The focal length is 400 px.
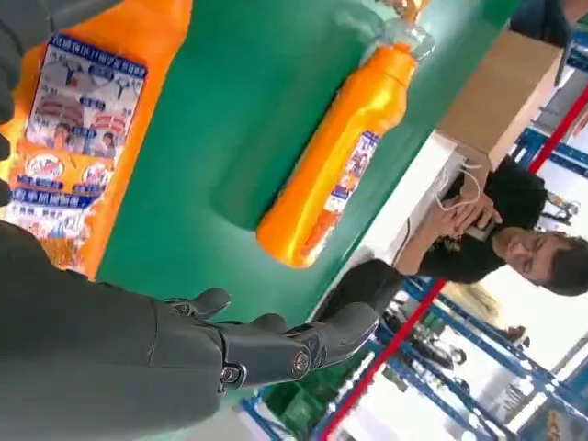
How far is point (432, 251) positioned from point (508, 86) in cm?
83.2

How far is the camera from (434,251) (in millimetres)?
1504

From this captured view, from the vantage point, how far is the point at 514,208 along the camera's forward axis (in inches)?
56.07

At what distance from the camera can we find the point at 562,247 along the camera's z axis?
121.2cm

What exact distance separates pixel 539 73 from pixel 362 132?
1.692 feet

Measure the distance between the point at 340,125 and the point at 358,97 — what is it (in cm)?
3.5

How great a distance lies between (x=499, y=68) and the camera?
780 millimetres

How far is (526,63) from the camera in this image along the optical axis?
0.76m

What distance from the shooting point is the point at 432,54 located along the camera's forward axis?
61.5 centimetres

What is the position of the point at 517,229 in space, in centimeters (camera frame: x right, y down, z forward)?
(77.7, 3.1, 140.5)

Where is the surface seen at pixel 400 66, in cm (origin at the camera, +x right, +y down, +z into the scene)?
(11.7, -17.0, 44.3)

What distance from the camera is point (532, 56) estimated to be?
755 millimetres

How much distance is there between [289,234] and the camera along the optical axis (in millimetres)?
472

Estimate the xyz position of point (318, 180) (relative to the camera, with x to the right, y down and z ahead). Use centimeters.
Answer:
(2.7, -4.6, 45.6)

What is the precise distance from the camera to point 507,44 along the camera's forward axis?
77.4 cm
